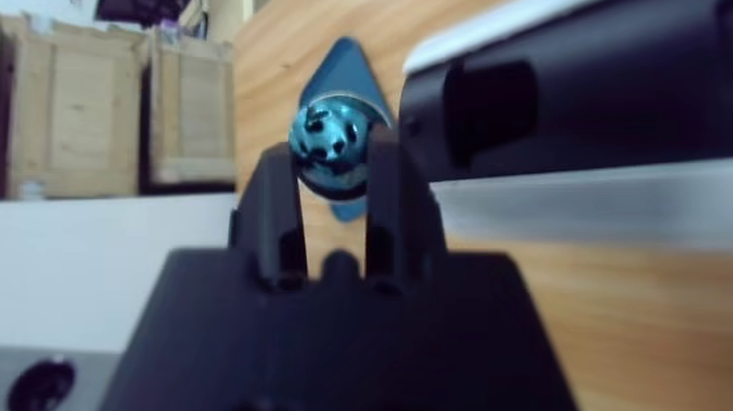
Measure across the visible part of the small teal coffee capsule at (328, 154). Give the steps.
Physical size ≈ 2.9 cm
Edge pixels: (316, 192), (350, 94)
Size in pixels = √((350 - 316)² + (192 - 94)²) = 104 px
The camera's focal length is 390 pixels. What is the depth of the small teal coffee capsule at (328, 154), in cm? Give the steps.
Depth = focal length × physical size / size in pixels = 390 × 2.9 / 104 = 10.9 cm
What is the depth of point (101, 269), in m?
0.768
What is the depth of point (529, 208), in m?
0.136
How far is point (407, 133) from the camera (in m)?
0.170
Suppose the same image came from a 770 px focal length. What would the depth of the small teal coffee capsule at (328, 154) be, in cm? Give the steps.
Depth = focal length × physical size / size in pixels = 770 × 2.9 / 104 = 21.5 cm
